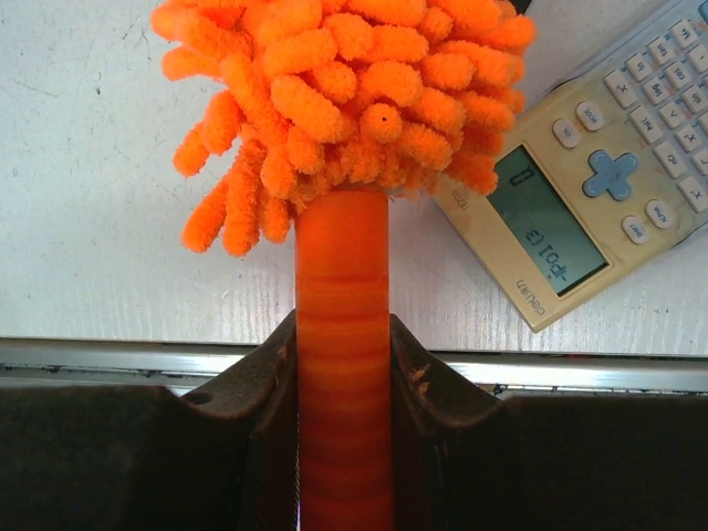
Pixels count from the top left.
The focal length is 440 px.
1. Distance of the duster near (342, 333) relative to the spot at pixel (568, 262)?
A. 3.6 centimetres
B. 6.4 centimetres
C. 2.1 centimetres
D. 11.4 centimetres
D. 11.4 centimetres
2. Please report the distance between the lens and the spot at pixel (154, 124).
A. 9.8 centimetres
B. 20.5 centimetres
B. 20.5 centimetres
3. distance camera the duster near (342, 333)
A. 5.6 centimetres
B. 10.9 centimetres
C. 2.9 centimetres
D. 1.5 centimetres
B. 10.9 centimetres
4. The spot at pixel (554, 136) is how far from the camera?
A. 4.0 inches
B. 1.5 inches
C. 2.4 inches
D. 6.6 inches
D. 6.6 inches
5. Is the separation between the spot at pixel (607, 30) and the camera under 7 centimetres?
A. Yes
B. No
B. No
